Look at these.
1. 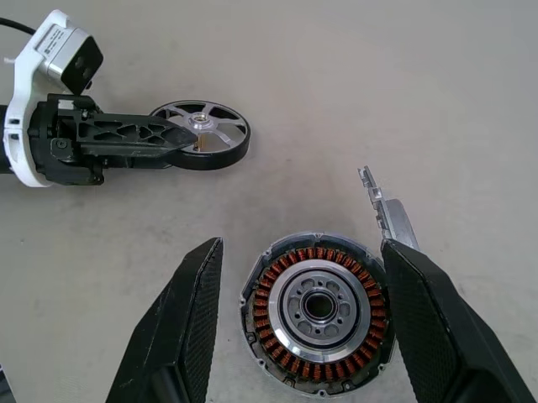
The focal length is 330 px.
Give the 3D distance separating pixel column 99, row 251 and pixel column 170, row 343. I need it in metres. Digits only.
0.199

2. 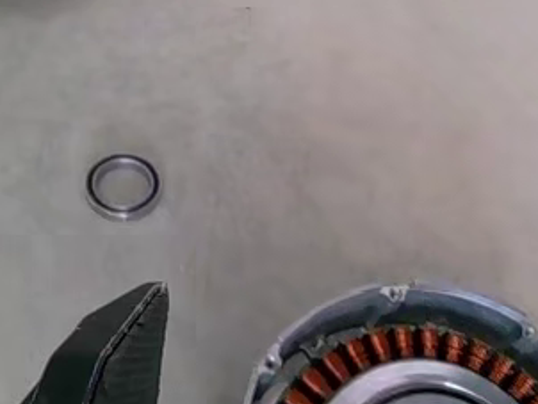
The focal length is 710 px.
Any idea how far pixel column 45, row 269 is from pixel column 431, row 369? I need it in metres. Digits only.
0.096

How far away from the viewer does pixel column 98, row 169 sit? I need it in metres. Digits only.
0.193

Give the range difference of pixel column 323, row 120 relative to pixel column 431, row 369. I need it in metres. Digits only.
0.082

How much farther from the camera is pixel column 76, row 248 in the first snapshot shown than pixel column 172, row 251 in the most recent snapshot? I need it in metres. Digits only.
0.057

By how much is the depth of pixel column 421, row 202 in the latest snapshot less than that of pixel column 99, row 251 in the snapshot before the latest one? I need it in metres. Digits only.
0.037

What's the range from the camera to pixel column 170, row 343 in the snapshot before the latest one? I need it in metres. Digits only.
0.065

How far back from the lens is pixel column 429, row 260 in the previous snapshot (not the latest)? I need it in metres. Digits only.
0.087

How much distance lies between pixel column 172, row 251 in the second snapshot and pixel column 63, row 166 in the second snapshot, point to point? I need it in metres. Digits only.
0.039

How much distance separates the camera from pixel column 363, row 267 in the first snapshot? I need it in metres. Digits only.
0.182

